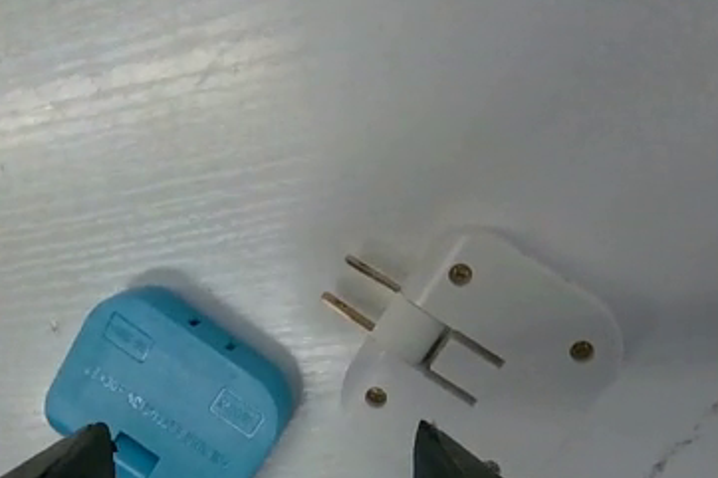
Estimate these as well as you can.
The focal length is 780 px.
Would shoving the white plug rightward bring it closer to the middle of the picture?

No

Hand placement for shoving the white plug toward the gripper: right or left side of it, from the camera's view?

Right

